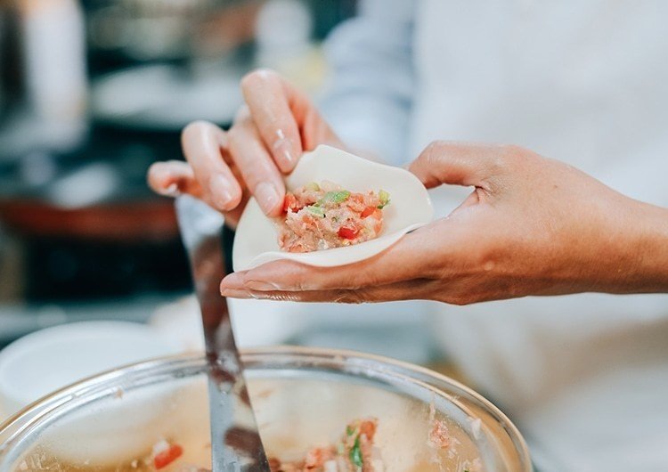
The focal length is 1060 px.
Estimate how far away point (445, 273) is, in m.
0.508
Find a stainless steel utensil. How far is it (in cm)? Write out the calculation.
Location: (221, 345)
Edges: (191, 198), (242, 470)
Size in pixels = sqrt((242 - 191)^2 + (470 - 198)^2) = 277 px
Physical size: about 13.5 cm
Distance from the camera = focal length * physical size / size in pixels = 1060 * 13.5 / 277 = 51.7 cm
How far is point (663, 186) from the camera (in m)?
0.664
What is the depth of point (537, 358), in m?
0.733
